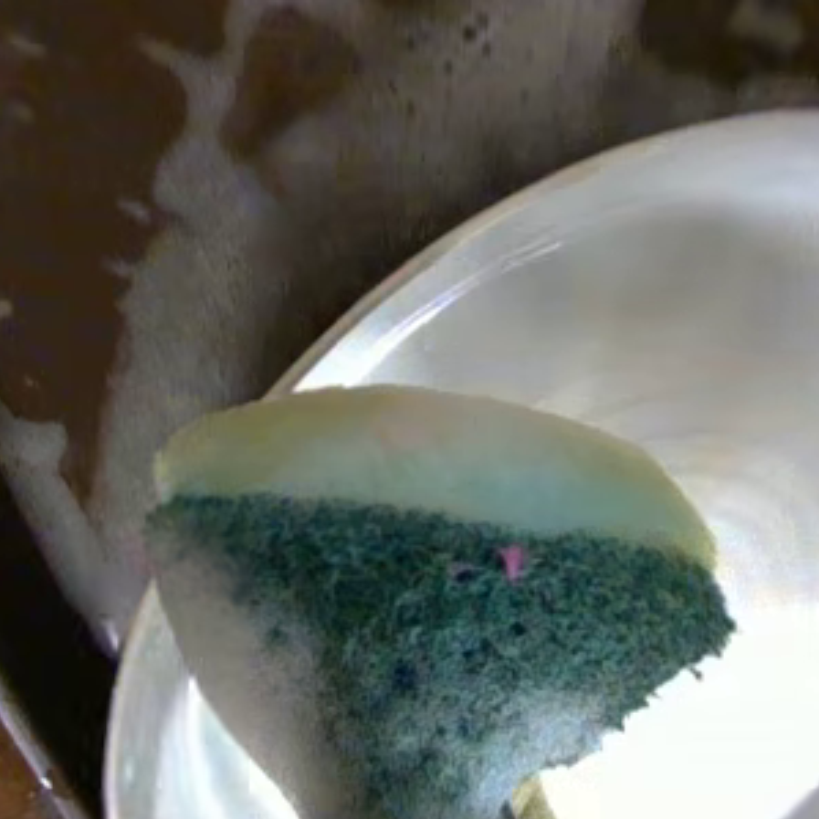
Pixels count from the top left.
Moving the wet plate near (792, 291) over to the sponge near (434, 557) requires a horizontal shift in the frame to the left.
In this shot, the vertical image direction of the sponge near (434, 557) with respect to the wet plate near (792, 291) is down.
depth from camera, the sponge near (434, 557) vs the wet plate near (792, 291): closer
